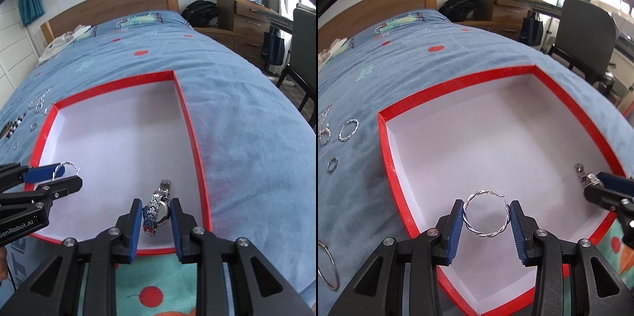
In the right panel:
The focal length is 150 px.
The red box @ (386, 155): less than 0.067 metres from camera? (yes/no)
No

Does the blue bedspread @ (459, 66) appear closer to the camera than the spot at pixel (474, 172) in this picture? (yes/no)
No

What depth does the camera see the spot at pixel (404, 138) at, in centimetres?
15.3 centimetres from the camera.

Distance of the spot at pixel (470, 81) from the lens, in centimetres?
It's roughly 15.6 centimetres from the lens.

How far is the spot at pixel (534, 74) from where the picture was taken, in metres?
It's about 0.175 metres away.

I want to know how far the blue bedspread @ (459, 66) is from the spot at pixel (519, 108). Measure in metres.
I get 0.149 metres.

